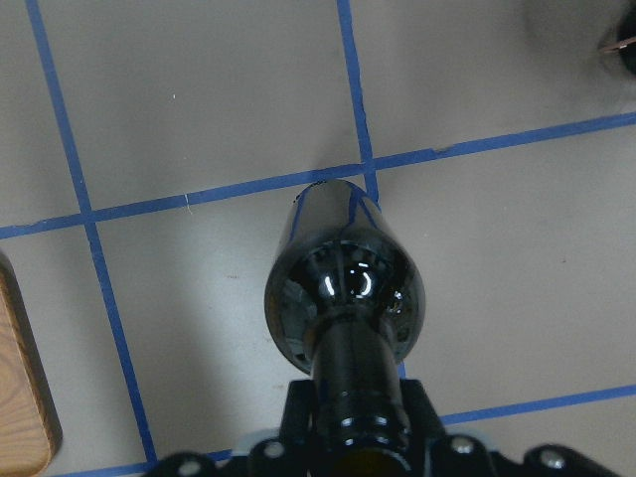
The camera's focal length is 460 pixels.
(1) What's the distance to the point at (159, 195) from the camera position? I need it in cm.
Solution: 38.7 centimeters
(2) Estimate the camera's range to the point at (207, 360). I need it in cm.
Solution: 41.2 centimeters
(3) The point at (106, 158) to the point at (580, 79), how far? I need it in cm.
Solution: 39.2 centimeters
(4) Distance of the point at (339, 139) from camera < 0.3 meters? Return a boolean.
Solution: false
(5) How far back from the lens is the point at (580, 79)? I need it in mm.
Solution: 367 millimeters
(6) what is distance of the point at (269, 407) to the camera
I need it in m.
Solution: 0.420 meters
